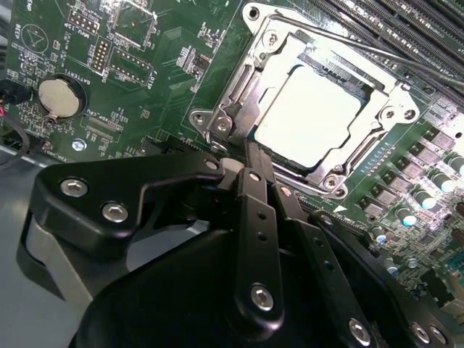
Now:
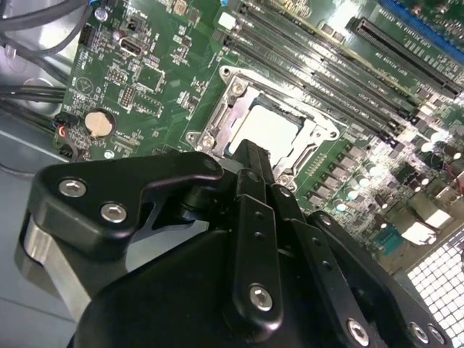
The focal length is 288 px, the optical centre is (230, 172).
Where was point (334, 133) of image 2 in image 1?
[411, 113]
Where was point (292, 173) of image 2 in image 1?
[344, 172]
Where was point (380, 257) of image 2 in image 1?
[454, 285]
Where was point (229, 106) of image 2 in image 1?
[257, 69]
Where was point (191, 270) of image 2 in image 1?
on the gripper
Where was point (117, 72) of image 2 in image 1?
[84, 16]
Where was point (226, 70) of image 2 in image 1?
[254, 11]
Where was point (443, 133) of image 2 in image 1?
out of view
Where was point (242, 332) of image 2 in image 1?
on the gripper
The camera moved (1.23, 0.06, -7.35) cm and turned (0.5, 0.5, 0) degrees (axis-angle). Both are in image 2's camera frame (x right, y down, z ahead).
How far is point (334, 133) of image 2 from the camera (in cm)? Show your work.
Same point in image 1: (411, 113)
Lens distortion: small
With the camera's turn undone = (411, 113) rotated by (-0.5, -0.5, 0) degrees = (407, 116)
Disparity in x = 407 - 334 = 73 px
Pixels from centre = 407 - 230 = 177 px
Depth = (focal length × move right - pixels from centre × move ahead) / disparity = (288 × 1.23 - 177 × (-7.35)) / 73 = (354.24 - (-1300.95)) / 73 = 1655.19 / 73 = 22.7 cm
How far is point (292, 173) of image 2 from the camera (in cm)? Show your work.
Same point in image 1: (344, 172)
Lens distortion: small
With the camera's turn undone = (344, 172) rotated by (-0.5, -0.5, 0) degrees = (341, 175)
Disparity in x = 341 - 292 = 49 px
Pixels from centre = 341 - 230 = 111 px
Depth = (focal length × move right - pixels from centre × move ahead) / disparity = (288 × 1.23 - 111 × (-7.35)) / 49 = (354.24 - (-815.85)) / 49 = 1170.09 / 49 = 23.9 cm
